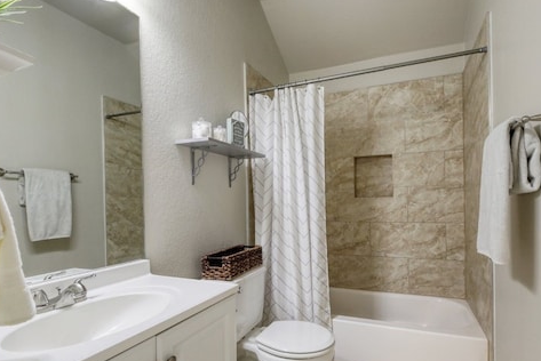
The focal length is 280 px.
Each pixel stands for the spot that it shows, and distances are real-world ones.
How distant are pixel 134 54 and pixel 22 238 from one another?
89 centimetres

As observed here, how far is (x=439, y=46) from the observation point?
95.0 inches

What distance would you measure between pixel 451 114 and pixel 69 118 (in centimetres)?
258

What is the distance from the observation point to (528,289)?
3.13 ft

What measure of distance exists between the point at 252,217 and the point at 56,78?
4.62 feet

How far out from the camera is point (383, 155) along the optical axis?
102 inches

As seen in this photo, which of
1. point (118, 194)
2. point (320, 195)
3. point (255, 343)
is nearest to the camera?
point (118, 194)

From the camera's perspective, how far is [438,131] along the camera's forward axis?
2336mm

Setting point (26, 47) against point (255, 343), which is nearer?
point (26, 47)

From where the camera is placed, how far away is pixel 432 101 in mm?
2367

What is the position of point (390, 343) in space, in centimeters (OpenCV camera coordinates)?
(78, 105, 168)

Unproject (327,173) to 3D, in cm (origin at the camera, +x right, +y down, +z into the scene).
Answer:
(58, -7, 278)

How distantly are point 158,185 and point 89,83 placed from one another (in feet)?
1.61

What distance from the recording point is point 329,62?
279 centimetres

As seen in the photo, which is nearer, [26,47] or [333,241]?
[26,47]

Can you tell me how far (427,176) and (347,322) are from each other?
1422 millimetres

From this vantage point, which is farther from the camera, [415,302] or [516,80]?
[415,302]

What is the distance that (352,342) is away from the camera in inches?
70.7

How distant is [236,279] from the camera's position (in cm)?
152

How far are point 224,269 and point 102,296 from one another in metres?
0.58

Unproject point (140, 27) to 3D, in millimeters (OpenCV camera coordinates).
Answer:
(-586, -694, 1425)

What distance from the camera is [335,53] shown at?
2683 millimetres

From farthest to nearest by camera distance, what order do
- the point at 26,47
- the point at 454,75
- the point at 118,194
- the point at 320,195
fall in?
1. the point at 454,75
2. the point at 320,195
3. the point at 118,194
4. the point at 26,47
